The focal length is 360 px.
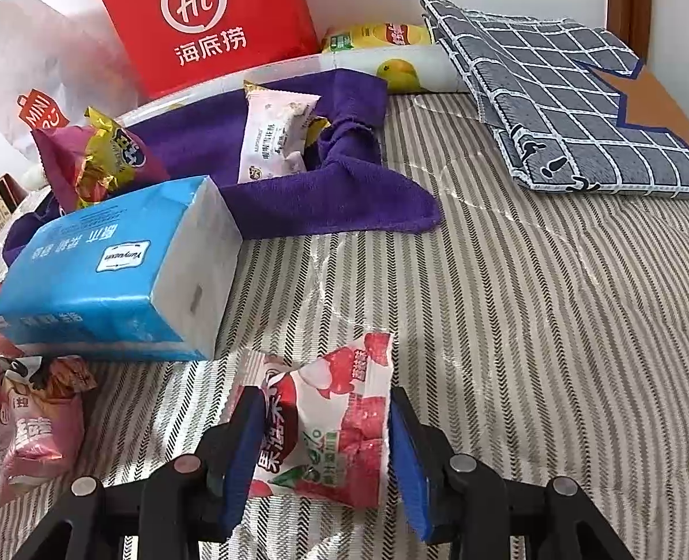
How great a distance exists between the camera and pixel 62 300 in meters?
0.125

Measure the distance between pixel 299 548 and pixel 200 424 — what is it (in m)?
0.070

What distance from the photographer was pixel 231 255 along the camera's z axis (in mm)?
194

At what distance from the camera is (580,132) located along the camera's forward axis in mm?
203

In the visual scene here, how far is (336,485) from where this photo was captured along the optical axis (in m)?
0.097

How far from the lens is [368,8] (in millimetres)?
380

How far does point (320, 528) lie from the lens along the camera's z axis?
0.107 m

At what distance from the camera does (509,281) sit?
0.167 meters

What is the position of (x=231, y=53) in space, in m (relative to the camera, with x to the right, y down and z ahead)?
(-0.126, -0.270, 0.340)

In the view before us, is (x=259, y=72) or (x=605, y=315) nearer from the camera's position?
(x=605, y=315)

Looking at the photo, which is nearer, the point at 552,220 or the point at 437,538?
the point at 437,538

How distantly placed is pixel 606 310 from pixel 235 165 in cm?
28.1

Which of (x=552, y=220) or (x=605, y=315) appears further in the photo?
(x=552, y=220)

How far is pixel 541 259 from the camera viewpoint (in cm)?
17.4

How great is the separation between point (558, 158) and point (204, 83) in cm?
35.7

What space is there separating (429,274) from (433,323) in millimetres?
30

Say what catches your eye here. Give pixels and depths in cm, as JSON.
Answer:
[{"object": "glossy strawberry packet", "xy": [334, 425], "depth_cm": 9.8}, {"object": "striped quilt", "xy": [530, 339], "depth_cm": 14.6}]

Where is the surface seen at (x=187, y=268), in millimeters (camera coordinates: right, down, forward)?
(-69, -6, 146)
